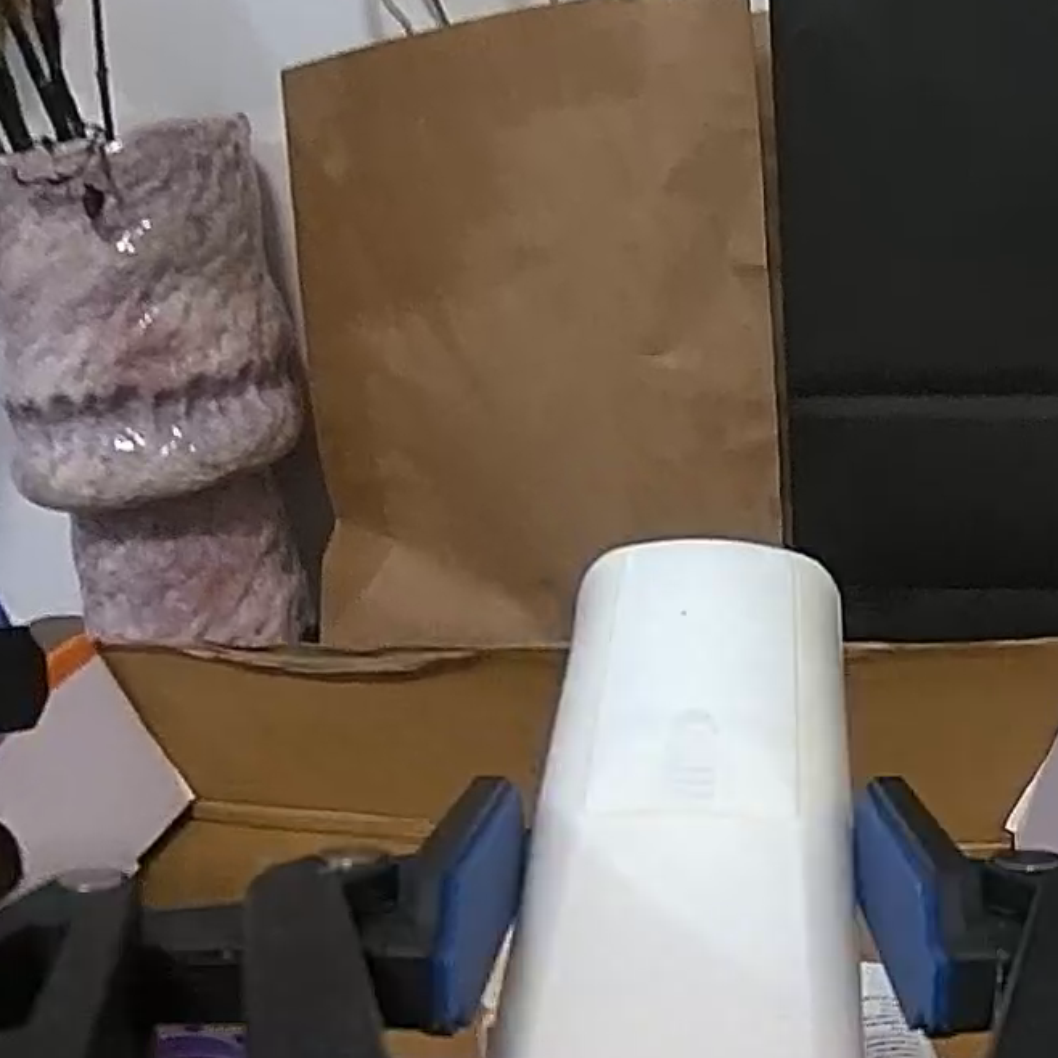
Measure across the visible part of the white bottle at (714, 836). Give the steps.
Actual size ≈ 3.2 cm
Edge pixels: (533, 836), (849, 836)
Size in pixels = 849 - 533 = 316 px
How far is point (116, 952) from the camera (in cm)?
7.6
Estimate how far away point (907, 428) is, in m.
0.374
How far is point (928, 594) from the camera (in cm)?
38.8
